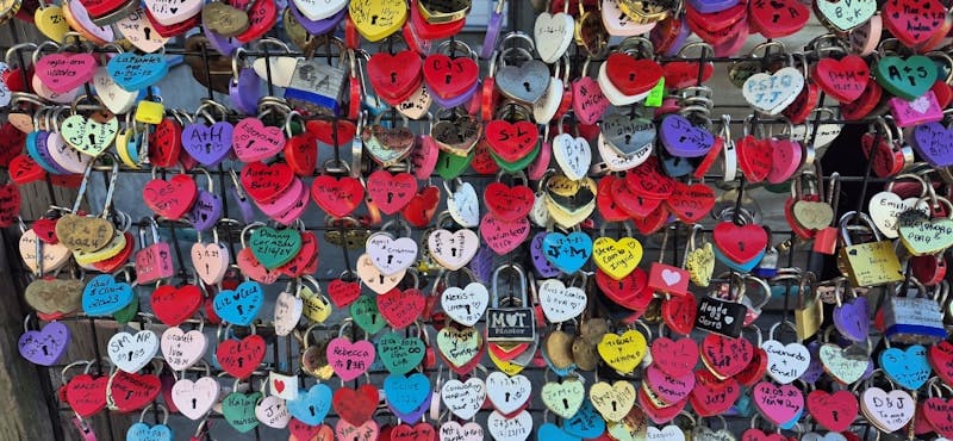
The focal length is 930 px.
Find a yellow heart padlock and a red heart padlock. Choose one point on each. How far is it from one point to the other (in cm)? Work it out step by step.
Yellow heart padlock: pixel (699, 260), depth ≈ 78.0 cm
Red heart padlock: pixel (740, 241), depth ≈ 75.7 cm
Gap in the image plane ≈ 3.2 cm
Depth gap = 78.0 − 75.7 = 2.3 cm
Distance = √(gap in the image plane² + depth gap²) = √(3.2² + 2.3²) = 3.9 cm
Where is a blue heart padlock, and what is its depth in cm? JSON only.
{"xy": [137, 69], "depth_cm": 71.4}
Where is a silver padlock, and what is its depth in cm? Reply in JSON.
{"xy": [510, 315], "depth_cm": 78.6}
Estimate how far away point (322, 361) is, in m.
0.83
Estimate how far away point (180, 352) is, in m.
0.80
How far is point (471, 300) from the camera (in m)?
0.79
